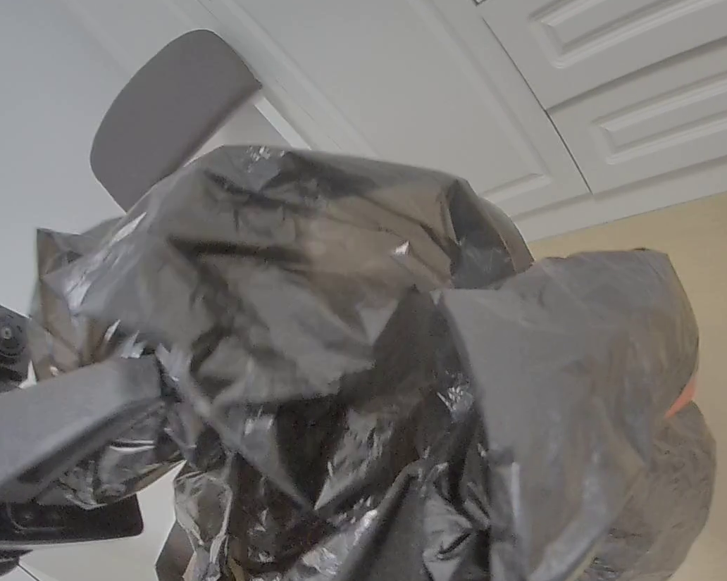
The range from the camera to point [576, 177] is 53 cm.
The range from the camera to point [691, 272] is 39 cm.
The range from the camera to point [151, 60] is 61 cm.
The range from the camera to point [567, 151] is 50 cm.
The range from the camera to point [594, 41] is 35 cm.
